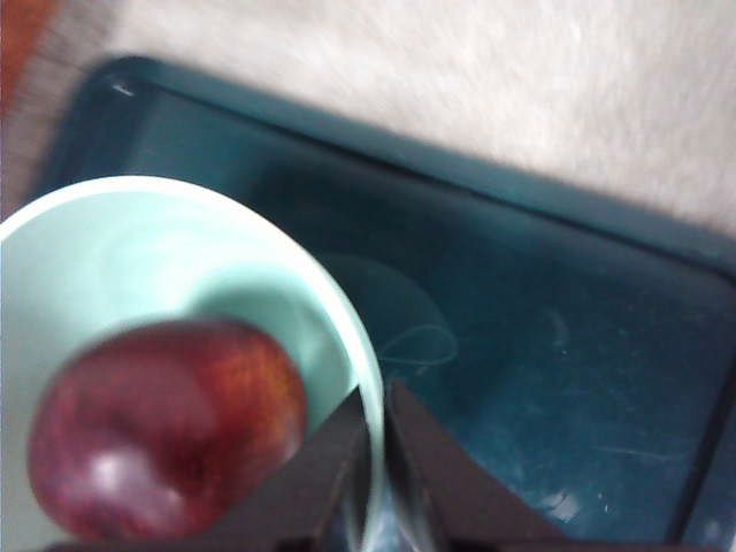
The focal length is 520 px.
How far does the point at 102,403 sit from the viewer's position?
0.11m

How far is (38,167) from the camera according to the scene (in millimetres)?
219

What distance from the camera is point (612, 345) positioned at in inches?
6.23

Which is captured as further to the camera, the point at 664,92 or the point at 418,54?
the point at 418,54

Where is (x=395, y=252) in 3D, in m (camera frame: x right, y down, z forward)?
(0.006, -0.008, 0.177)

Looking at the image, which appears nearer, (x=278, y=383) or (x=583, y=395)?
(x=278, y=383)

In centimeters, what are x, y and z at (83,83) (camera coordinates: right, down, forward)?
(-11.9, -7.8, 21.1)

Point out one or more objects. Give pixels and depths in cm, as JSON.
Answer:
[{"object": "plum", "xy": [166, 431], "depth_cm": 10.8}]

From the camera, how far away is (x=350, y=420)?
10.1 cm

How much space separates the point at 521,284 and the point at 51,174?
188 millimetres

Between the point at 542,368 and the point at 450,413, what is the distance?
32mm

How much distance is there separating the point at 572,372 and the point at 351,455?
97 millimetres

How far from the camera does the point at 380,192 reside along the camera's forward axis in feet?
0.59

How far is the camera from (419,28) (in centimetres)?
18.8

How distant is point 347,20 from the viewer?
0.19 metres

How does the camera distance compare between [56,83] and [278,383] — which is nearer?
[278,383]

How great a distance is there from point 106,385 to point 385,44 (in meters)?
0.15

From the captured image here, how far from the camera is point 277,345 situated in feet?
0.46
